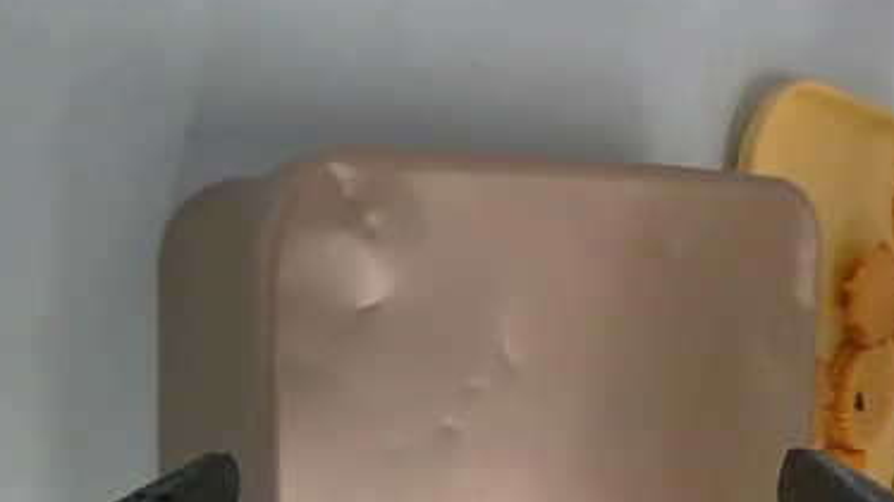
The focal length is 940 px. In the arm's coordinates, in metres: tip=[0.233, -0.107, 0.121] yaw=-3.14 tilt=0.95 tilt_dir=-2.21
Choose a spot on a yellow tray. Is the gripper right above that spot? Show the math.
Yellow tray: at (813, 137)
Where the gripper would land: (348, 418)
Error right in the picture ≈ 0.248 m
Error up in the picture ≈ 0.068 m
Picture right, in the arm's axes = (cos(yaw), sin(yaw)) = (cos(-3.14), sin(-3.14)) = (-1.000, -0.002)
Picture up, in the arm's axes = (-sin(yaw), cos(yaw)) = (0.002, -1.000)
Move = error right · picture right + error up · picture up = 0.248 · (-1.000, -0.002) + 0.068 · (0.002, -1.000) = (-0.248, -0.068) m
New position = tip + move = (0.233, -0.107) + (-0.248, -0.068) = (-0.015, -0.175) m
Length of the move = √((-0.248)² + (-0.068)²) = 0.257 m
Lined up (within 0.02 m)? 0.257 ≥ 0.02, so no
